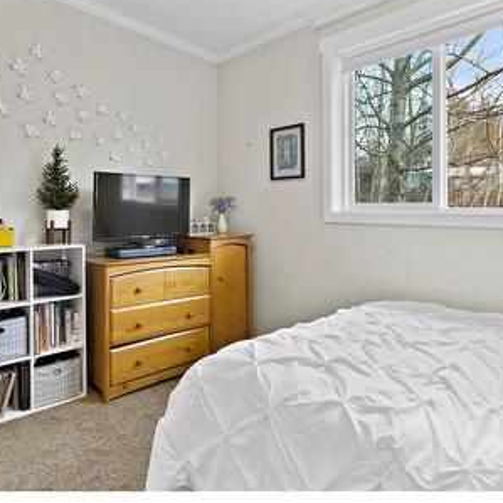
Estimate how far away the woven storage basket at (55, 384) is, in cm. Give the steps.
Opposite edges: (48, 357), (48, 406)
True size ≈ 28.7 cm
Size in pixels = 406 - 357 = 49 px
Focal length ≈ 410 px
Depth = focal length * true size / size in pixels = 410 * 28.7 / 49 = 240.1 cm
